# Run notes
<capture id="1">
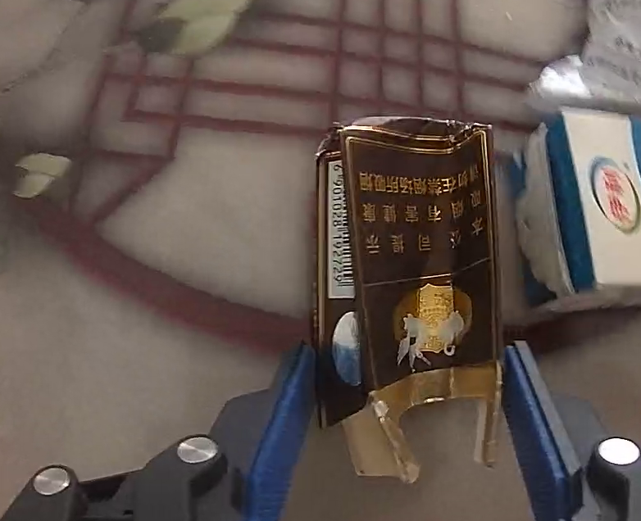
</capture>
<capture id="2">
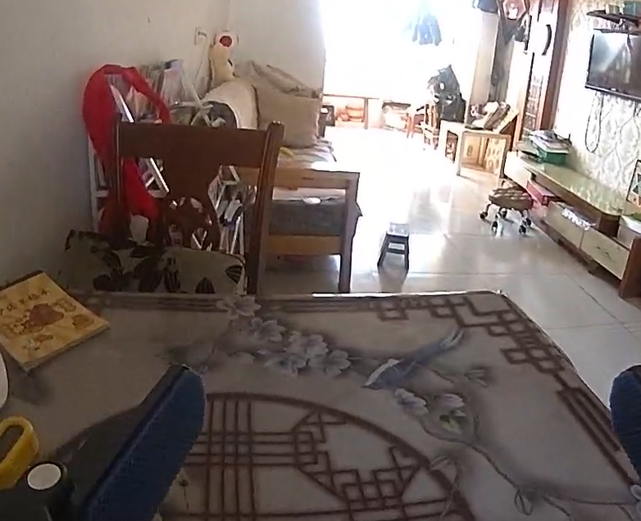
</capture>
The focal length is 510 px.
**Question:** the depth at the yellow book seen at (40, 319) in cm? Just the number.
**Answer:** 66.0

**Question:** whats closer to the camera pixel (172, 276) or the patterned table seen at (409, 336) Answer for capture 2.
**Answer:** patterned table seen at (409, 336)

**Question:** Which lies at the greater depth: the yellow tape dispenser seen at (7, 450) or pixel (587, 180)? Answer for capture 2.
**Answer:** pixel (587, 180)

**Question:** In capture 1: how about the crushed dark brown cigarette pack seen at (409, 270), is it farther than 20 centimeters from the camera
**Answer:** No.

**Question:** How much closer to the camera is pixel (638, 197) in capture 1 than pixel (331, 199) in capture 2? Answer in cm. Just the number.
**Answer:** 225.0

